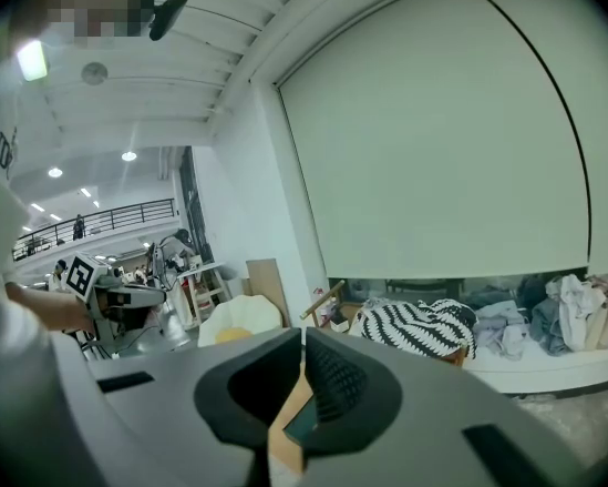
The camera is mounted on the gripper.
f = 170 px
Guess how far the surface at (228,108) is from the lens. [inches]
About 59.5 inches from the camera.
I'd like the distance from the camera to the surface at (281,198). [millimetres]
It's roughly 1257 millimetres from the lens.
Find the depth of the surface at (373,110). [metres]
It's 0.823 metres away.
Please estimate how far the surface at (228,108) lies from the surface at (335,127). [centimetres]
They're about 136.8 centimetres apart.
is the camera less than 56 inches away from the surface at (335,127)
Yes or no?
yes
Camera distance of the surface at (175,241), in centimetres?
192.9 centimetres from the camera.
